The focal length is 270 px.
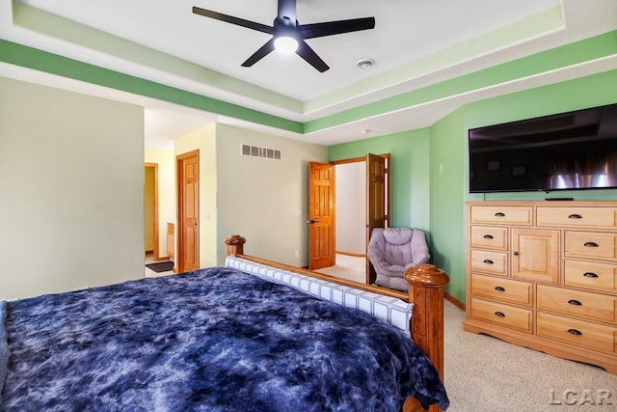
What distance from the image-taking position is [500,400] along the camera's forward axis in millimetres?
1813

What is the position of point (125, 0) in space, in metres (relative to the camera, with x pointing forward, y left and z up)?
(2.12, 1.42, 1.60)

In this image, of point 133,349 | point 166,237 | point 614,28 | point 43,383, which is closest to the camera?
point 43,383

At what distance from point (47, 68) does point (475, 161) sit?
4202mm

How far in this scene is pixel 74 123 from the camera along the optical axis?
2840 mm

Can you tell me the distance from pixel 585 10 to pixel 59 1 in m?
3.92

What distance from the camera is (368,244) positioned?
4117 mm

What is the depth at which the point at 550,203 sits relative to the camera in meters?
2.31

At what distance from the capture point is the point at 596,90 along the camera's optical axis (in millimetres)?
2367

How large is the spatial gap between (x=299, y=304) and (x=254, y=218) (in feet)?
9.82

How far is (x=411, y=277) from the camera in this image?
4.37 feet

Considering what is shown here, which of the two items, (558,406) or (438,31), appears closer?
(558,406)

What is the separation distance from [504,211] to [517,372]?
4.40 feet

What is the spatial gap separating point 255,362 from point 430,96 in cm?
324

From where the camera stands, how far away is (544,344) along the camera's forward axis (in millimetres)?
2342

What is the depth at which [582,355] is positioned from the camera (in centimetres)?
218

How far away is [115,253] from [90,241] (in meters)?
0.27

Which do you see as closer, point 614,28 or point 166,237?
point 614,28

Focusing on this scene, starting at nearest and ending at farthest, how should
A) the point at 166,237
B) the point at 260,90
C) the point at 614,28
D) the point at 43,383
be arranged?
the point at 43,383
the point at 614,28
the point at 260,90
the point at 166,237

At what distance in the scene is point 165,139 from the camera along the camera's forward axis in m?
4.93

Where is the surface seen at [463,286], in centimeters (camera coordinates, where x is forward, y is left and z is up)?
(333, -189, -98)

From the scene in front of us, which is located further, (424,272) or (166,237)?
(166,237)

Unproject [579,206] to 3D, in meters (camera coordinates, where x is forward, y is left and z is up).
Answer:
(2.19, -2.19, -0.01)
